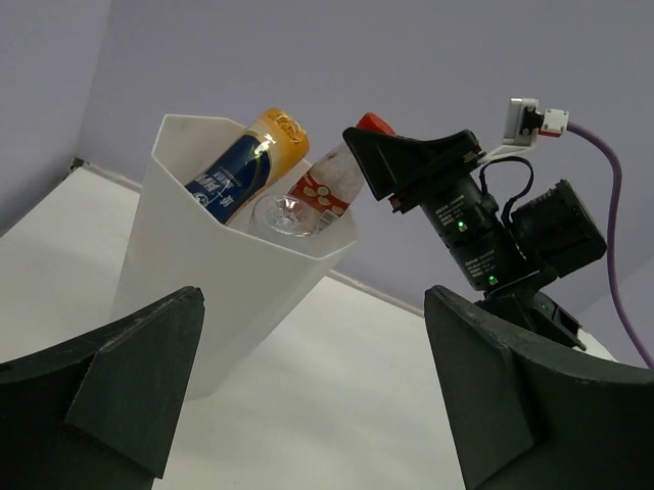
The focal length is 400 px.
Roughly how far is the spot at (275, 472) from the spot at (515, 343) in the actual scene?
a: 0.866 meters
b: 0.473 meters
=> b
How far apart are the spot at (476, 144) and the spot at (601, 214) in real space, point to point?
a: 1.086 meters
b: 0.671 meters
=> b
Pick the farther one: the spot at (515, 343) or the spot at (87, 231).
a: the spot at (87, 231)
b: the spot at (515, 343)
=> a
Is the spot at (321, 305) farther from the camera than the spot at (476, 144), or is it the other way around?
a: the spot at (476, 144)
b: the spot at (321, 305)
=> b
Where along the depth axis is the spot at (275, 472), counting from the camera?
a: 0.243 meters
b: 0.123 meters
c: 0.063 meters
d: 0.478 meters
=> d
